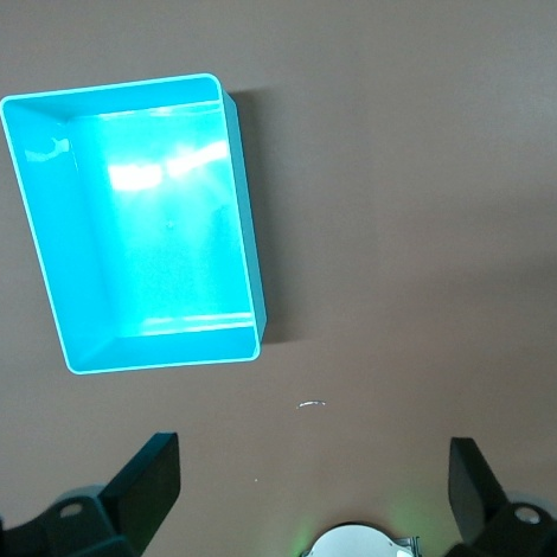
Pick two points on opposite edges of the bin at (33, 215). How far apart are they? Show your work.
True size ≈ 32.4 cm
Opposite edges: (114, 84), (155, 368)
Size in the image = √((155 - 114)² + (368 - 84)²) = 287 px
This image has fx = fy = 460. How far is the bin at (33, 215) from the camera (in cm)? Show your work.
Depth = focal length · true size / size in the image = 460 · 32.4 / 287 = 51.9 cm
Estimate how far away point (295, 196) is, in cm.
60.1
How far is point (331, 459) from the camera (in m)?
0.70
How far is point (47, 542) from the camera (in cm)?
9.6
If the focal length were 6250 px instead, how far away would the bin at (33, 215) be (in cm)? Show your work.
Depth = focal length · true size / size in the image = 6250 · 32.4 / 287 = 705.6 cm
